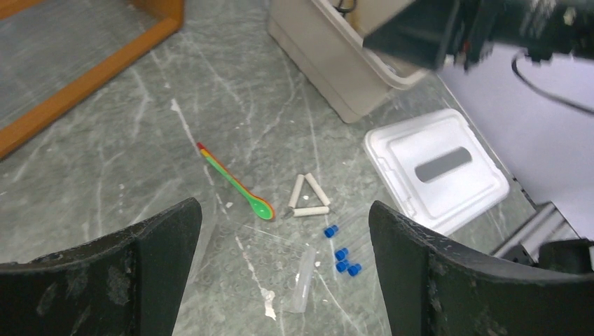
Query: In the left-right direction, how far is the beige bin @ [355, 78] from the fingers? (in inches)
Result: Around 3.6 inches to the right.
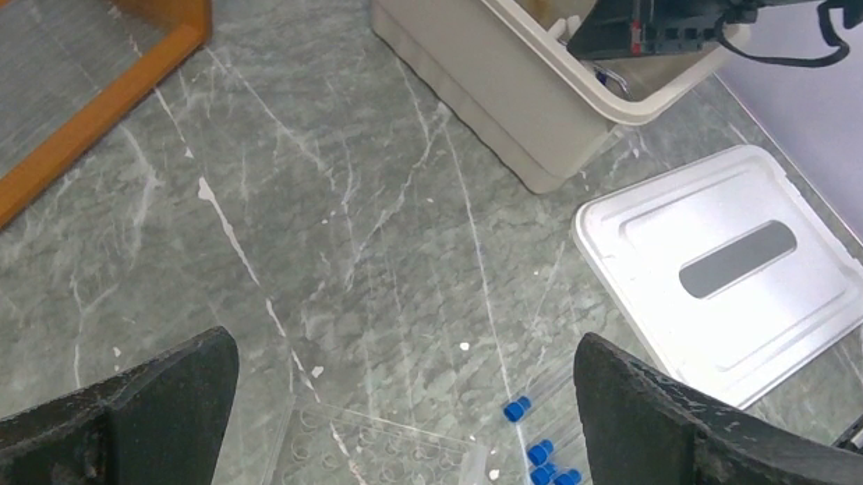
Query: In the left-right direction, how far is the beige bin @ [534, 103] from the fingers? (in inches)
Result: Around 3.4 inches to the right.
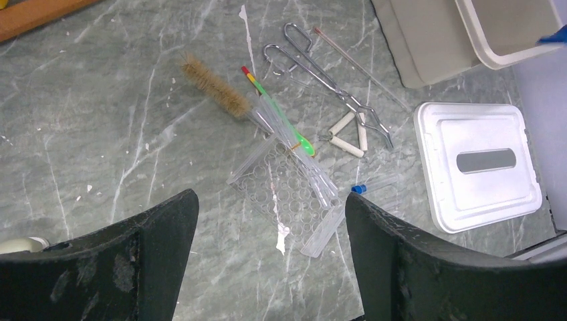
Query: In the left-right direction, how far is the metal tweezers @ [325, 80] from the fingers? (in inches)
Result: Around 2.6 inches to the right.
